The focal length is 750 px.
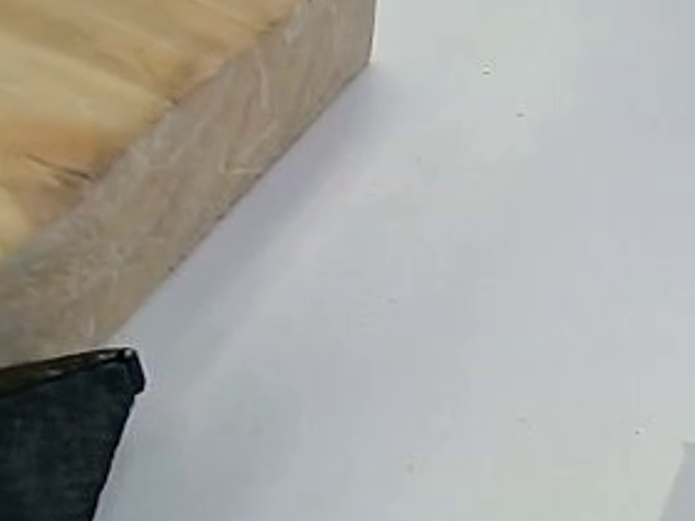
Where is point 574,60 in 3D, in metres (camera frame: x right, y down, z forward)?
(0.058, -0.051, 0.190)

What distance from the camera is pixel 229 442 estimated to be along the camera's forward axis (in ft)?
0.345

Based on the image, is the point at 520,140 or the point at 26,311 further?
the point at 520,140

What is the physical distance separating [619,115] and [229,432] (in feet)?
0.400

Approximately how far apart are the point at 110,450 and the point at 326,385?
3.1 cm

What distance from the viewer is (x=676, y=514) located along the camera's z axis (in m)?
0.103

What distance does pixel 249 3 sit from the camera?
0.137 meters

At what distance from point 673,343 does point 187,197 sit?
0.085 meters

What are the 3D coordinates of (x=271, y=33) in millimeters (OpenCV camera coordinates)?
(-12, -37, 134)

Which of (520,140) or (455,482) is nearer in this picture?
(455,482)

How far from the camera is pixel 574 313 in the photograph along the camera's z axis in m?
0.130

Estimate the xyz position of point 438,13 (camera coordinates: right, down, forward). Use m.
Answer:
(0.024, -0.062, 0.197)

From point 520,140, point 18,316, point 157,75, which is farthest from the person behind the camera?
point 520,140

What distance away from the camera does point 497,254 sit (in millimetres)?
138

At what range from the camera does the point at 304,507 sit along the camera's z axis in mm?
100

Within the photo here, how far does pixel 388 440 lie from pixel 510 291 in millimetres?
39

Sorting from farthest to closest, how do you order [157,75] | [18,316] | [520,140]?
[520,140]
[157,75]
[18,316]

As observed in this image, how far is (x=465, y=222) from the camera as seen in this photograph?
0.470ft

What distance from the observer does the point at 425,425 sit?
111 millimetres

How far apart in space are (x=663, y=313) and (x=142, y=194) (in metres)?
0.090

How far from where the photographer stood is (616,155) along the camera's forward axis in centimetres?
16.5

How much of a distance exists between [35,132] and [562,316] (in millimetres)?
83

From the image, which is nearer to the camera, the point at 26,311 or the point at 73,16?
the point at 26,311
